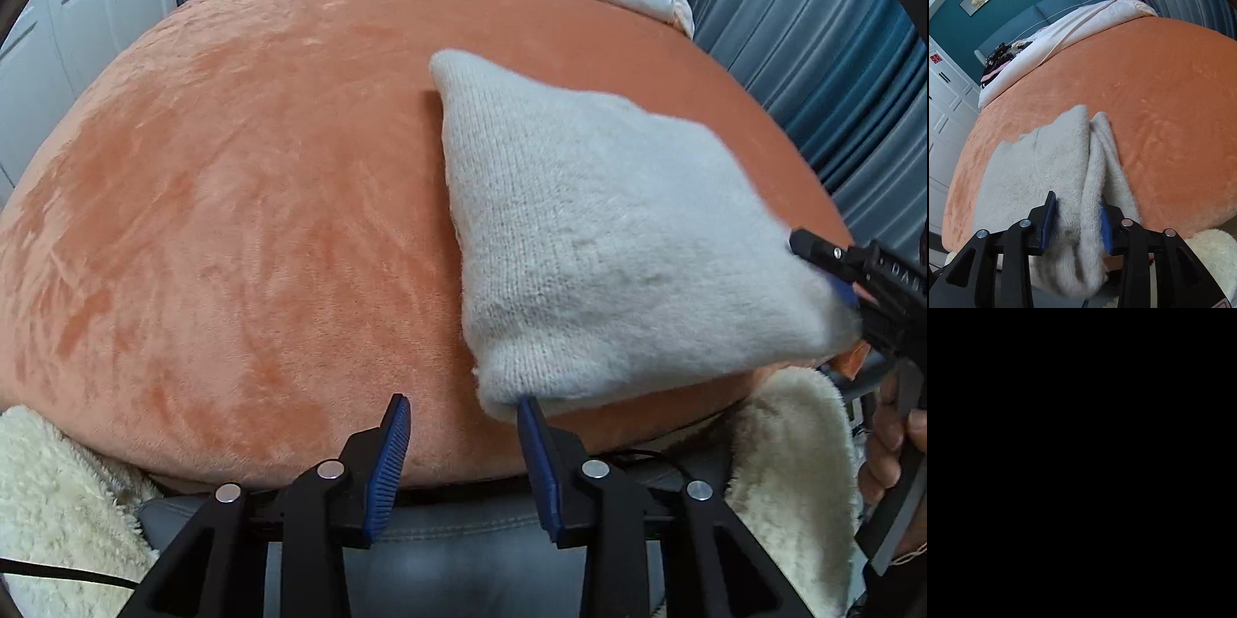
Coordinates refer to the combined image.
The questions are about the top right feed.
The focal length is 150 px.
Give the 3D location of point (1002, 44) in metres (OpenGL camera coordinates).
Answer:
(-0.736, 1.045, -0.934)

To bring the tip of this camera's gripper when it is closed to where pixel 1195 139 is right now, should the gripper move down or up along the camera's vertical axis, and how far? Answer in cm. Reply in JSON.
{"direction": "up", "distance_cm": 6.4}

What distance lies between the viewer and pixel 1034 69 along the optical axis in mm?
845

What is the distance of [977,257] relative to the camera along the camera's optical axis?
0.042 metres

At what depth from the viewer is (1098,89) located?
1.087ft

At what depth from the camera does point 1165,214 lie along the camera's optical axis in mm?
137

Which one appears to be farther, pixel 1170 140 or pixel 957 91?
pixel 957 91

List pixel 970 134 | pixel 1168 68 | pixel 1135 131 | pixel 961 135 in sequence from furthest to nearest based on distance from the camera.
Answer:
1. pixel 961 135
2. pixel 970 134
3. pixel 1168 68
4. pixel 1135 131

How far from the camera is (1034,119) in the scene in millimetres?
392

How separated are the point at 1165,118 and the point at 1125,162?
101 mm

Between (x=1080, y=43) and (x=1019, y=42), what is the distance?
2.771 feet

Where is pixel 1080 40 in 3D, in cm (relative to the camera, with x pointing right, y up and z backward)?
(-0.6, 78.7, -79.3)

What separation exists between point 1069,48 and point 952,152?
4.648 feet

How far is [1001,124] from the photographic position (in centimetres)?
52.6

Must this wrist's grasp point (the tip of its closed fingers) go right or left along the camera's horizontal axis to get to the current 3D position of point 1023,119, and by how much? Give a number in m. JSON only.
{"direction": "left", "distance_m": 0.178}

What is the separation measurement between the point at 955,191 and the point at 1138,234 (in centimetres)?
70.4

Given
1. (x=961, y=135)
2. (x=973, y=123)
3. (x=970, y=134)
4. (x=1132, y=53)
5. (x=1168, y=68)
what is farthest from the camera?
(x=973, y=123)

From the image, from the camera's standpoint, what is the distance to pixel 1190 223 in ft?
0.379

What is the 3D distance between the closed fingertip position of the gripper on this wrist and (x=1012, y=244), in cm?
7.7

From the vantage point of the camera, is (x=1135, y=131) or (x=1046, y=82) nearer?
(x=1135, y=131)

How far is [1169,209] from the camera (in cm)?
13.7

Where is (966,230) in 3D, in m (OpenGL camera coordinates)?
(-0.338, -0.223, -0.281)

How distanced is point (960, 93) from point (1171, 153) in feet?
7.130

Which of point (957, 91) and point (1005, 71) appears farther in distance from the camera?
point (957, 91)

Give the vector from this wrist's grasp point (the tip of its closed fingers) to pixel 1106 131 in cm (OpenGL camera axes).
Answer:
(4.2, 7.6, -9.3)

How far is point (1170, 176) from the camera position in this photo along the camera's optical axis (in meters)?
0.156

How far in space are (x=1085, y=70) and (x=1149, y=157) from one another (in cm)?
39.0
